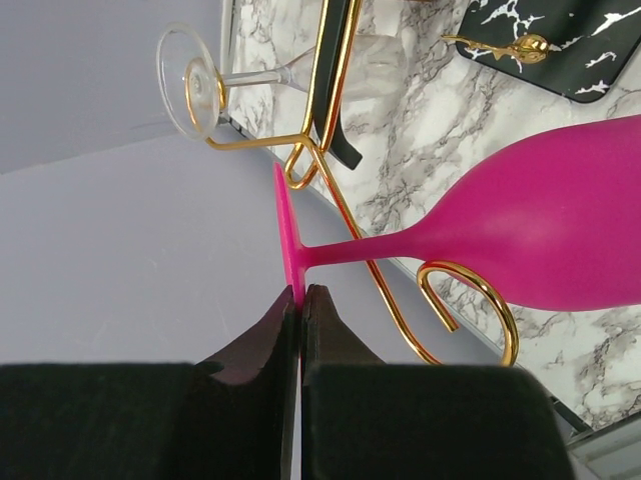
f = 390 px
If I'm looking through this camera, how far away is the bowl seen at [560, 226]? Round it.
Around 5 inches
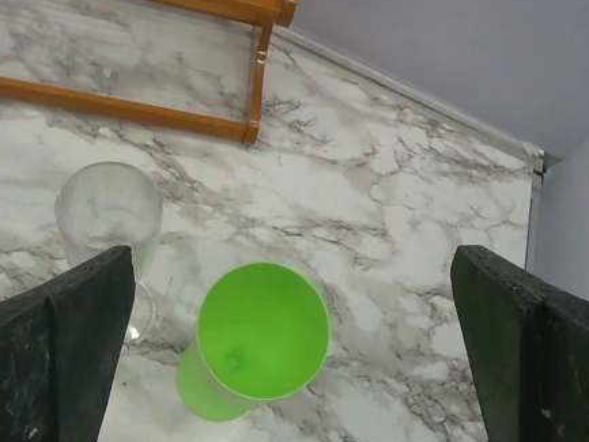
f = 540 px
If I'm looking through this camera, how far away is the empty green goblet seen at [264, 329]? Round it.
Around 16 inches
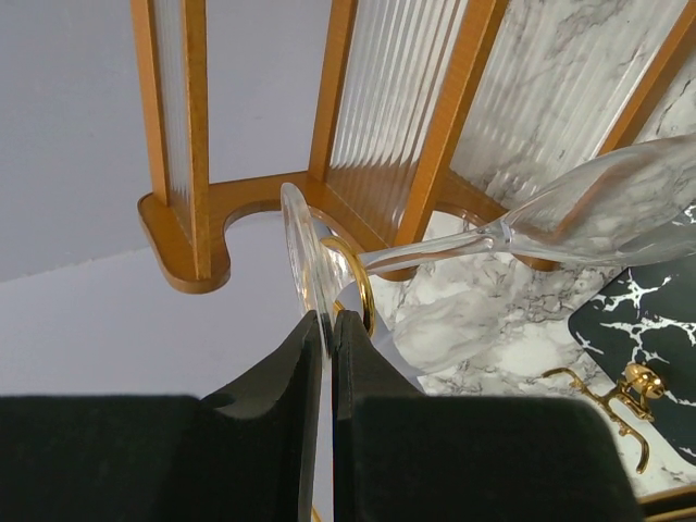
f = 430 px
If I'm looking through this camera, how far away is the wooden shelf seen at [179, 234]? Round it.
Around 12 inches
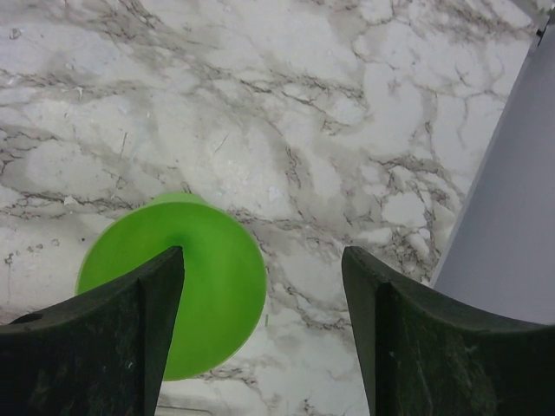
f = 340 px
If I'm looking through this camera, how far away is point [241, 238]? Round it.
Around 6 inches
